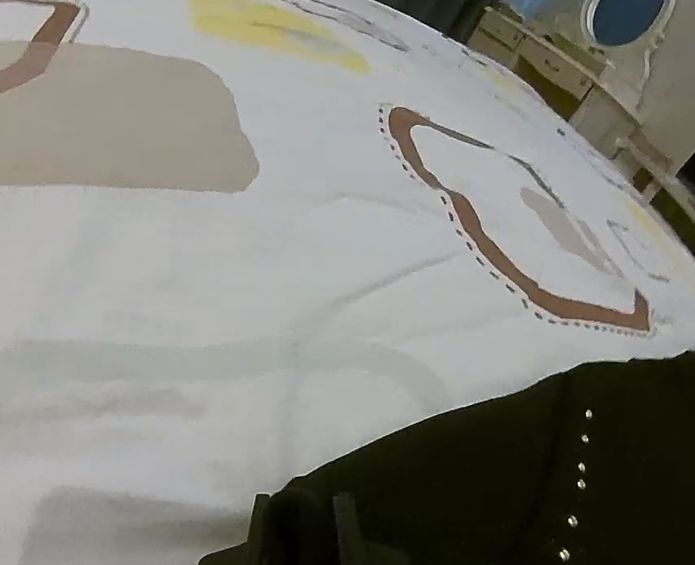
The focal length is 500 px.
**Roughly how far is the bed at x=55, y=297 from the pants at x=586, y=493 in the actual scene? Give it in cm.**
17.9cm

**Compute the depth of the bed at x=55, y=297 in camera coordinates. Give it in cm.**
12.5cm

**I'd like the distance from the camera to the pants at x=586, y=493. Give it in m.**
0.145m

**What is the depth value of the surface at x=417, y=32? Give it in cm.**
115.6cm

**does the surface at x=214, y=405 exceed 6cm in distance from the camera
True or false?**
true

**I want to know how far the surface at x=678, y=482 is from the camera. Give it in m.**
0.174m

